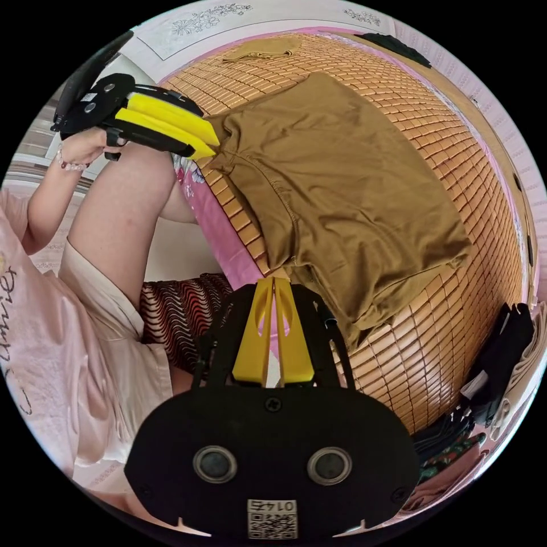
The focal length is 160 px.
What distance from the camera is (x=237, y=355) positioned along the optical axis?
6.6 cm

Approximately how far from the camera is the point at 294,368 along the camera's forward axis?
0.201 feet

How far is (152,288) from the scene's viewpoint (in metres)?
0.255

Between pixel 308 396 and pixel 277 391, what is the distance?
0.011 metres

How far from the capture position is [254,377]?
0.191 feet

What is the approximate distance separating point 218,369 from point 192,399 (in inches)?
0.70

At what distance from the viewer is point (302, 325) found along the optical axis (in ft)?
0.263

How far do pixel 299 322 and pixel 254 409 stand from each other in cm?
4.9

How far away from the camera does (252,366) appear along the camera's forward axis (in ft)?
0.204

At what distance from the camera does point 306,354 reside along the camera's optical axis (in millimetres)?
66

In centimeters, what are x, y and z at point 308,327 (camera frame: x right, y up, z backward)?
(1.7, -2.5, -7.9)

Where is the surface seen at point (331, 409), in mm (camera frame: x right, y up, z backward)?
(19, -43, -41)

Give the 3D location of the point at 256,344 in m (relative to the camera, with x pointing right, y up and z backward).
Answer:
(-0.009, -0.031, -0.072)

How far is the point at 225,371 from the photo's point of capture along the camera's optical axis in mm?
59

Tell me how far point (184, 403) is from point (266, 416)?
0.097ft

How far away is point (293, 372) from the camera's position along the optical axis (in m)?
0.060
